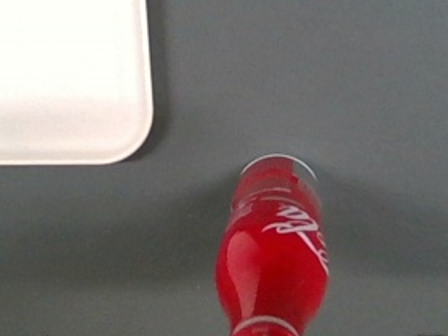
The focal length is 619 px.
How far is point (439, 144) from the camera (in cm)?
37.8
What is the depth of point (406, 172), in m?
0.382
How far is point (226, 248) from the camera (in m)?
0.283
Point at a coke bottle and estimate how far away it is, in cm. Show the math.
Pixel: (272, 288)
Edges: (216, 285), (327, 285)
Size in the image = 327 - 216 = 111 px
Actual size ~ 4.8 cm
Depth = focal length * actual size / size in the image = 619 * 4.8 / 111 = 26.8 cm
